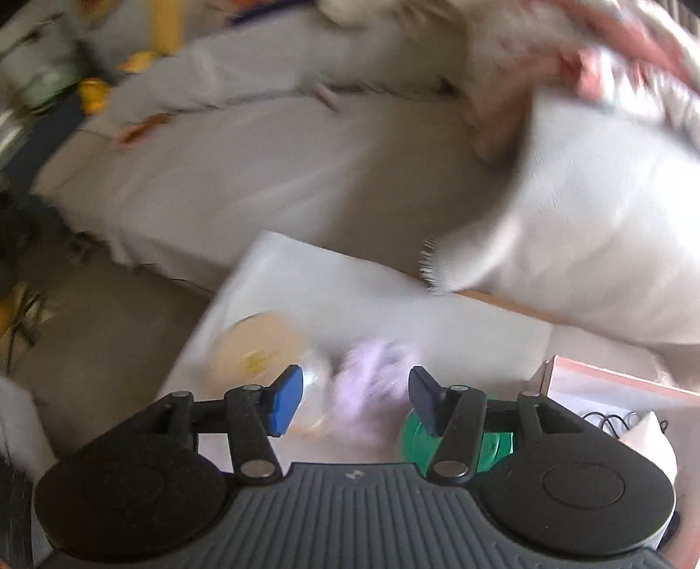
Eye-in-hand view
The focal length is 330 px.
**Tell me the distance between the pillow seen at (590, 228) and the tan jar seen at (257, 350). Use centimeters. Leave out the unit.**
23.9

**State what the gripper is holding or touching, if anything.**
Nothing, it appears empty

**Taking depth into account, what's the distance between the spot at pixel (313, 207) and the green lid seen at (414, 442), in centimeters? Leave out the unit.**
42.5

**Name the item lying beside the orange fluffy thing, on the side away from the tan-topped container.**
The fluffy thing is lilac, not orange, and the item beside it is round and green.

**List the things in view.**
There is a sofa-like seat with a pale cover, a pillow, a patterned cloth, a white surface, a tan-topped container, a fluffy lilac item, a round green item, an open box and a black gripper.

